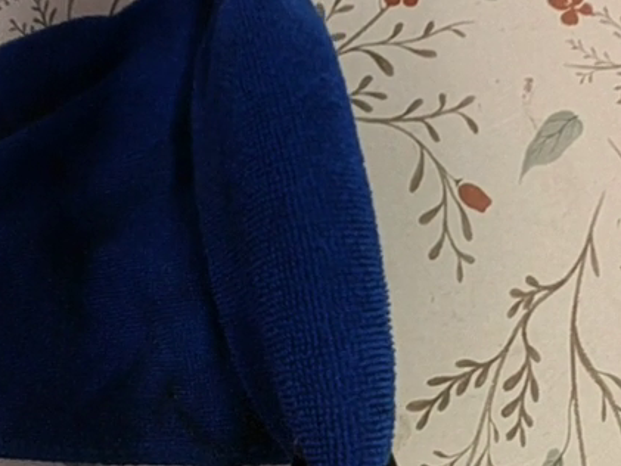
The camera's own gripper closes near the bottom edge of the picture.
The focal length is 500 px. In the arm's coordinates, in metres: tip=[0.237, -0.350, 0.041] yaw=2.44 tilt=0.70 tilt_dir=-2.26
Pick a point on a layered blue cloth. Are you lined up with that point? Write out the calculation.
Layered blue cloth: at (129, 261)
Where the gripper would land, going straight down: (346, 421)
Gap right in the picture ≈ -0.059 m
Gap up in the picture ≈ 0.043 m
Picture right, in the arm's axes = (cos(yaw), sin(yaw)) = (cos(2.44), sin(2.44)) = (-0.764, 0.645)
Picture up, in the arm's axes = (-sin(yaw), cos(yaw)) = (-0.645, -0.764)
Move = gap right * picture right + gap up * picture up = -0.059 * (-0.764, 0.645) + 0.043 * (-0.645, -0.764) = (0.017, -0.071) m
New position = tip + move = (0.237, -0.350) + (0.017, -0.071) = (0.254, -0.421) m
Length of the move = sqrt(0.017^2 + (-0.071)^2) = 0.073 m
Lined up (within 0.02 m)? 0.073 >= 0.02, so no
